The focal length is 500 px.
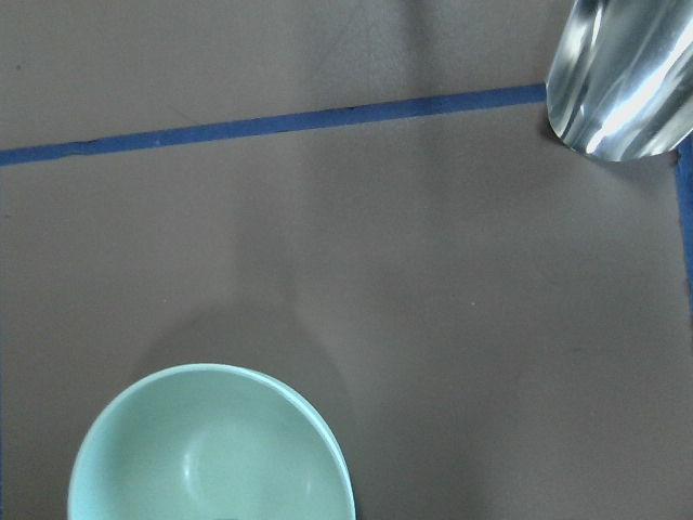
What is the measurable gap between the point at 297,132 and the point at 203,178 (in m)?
0.062

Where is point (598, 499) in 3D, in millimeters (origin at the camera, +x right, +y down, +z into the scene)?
(129, 125, 257)

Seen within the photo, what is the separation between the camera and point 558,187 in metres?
0.268

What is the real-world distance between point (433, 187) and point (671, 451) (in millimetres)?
182

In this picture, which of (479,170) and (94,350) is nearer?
(479,170)

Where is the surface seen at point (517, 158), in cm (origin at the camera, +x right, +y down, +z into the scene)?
(9.2, -5.4, 27.2)

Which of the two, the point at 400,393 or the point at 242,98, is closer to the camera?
the point at 400,393

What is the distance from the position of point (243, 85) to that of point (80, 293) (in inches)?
6.29

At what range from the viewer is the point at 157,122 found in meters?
0.303

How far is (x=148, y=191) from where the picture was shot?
30.2cm

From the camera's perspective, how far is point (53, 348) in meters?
0.305

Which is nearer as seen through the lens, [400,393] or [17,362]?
[400,393]

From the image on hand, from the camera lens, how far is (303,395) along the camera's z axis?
28.1cm

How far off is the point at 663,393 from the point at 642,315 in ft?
0.134

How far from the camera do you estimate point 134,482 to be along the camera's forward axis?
27.4cm

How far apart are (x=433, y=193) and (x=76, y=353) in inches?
9.18

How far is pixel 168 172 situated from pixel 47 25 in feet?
0.428

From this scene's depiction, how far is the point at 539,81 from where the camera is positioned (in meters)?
0.272

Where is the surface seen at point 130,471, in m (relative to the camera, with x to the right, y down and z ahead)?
(-0.119, 0.116, 0.273)

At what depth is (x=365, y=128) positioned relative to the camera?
28.5 cm

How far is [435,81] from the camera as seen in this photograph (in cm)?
28.0
